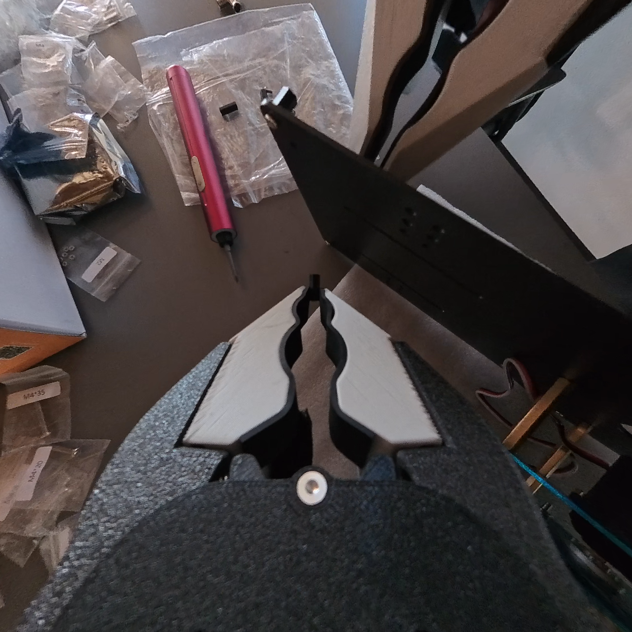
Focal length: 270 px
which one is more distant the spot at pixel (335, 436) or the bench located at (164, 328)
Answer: The bench located at (164, 328), it's more distant.
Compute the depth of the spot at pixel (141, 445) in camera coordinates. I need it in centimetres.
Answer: Depth: 6.3 centimetres.
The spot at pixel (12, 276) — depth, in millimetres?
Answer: Roughly 162 millimetres from the viewpoint.
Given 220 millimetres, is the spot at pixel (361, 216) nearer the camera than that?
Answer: yep
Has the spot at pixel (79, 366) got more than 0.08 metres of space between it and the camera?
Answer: yep
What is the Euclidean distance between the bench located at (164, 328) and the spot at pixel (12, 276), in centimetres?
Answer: ~8.7 centimetres
